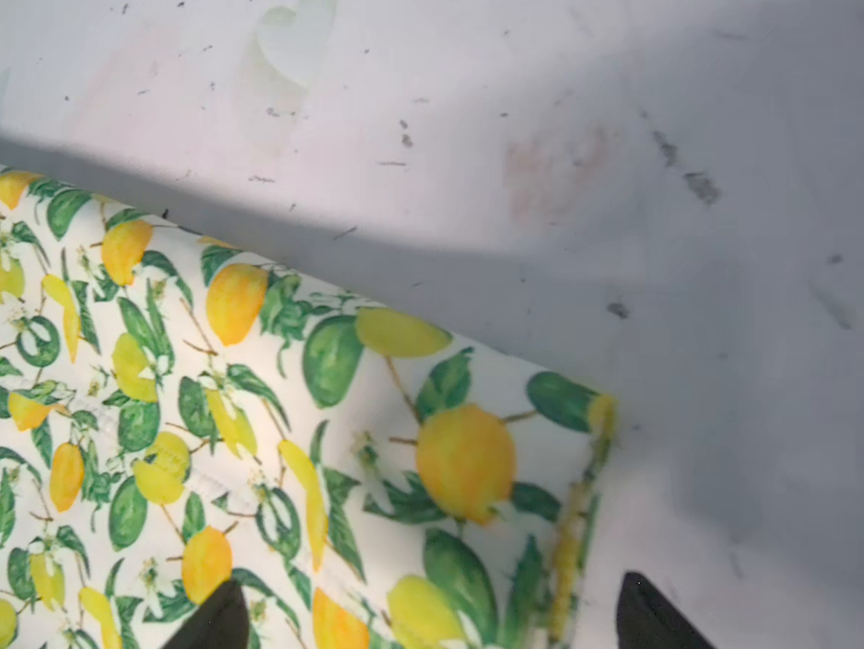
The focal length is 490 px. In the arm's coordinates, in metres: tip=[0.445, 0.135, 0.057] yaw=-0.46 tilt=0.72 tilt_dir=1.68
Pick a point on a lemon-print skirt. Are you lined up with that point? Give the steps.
Lemon-print skirt: at (138, 420)
Going straight down, the gripper lands at: (441, 581)
Gap right in the image ≈ -0.122 m
Gap up in the image ≈ 0.028 m
Image right, in the arm's axes = (cos(yaw), sin(yaw)) = (cos(-0.46), sin(-0.46)) = (0.896, -0.444)
Image up, in the arm's axes = (-sin(yaw), cos(yaw)) = (0.444, 0.896)
Move = gap right * image right + gap up * image up = -0.122 * (0.896, -0.444) + 0.028 * (0.444, 0.896) = (-0.097, 0.079) m
Target = tip + move = (0.445, 0.135) + (-0.097, 0.079) = (0.348, 0.214) m
Distance to move = sqrt((-0.097)^2 + 0.079^2) = 0.125 m
Lined up (within 0.02 m)? 0.125 >= 0.02, so no
